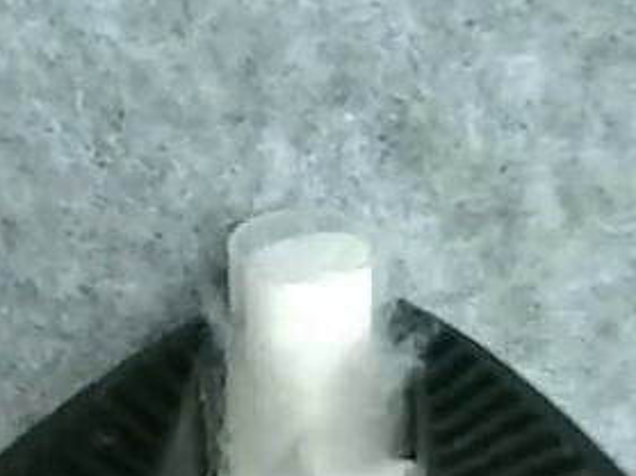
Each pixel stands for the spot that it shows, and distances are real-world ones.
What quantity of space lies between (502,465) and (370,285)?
2.5 cm

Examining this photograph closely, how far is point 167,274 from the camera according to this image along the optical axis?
0.123 m

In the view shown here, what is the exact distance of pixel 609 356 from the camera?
0.427 feet

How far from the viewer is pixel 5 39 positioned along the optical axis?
0.109m

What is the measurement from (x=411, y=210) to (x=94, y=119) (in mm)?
38

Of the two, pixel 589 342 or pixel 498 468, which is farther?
pixel 589 342

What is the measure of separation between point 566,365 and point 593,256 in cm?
1.5

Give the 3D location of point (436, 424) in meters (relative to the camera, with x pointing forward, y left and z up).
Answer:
(0.111, -0.013, -0.020)

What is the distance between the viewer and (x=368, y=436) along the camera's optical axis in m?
0.122

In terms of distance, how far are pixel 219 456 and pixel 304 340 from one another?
0.021 meters

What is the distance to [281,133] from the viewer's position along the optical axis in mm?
115

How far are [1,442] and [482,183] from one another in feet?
0.230

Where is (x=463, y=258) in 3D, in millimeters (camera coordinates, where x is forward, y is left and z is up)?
(123, -17, -2)

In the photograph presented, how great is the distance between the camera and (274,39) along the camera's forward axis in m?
0.110

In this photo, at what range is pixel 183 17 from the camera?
0.356 ft

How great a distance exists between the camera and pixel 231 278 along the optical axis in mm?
119

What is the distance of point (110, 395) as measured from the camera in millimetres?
114

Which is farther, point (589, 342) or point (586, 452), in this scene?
point (589, 342)

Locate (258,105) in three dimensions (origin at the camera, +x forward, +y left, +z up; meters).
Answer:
(0.113, 0.007, 0.015)
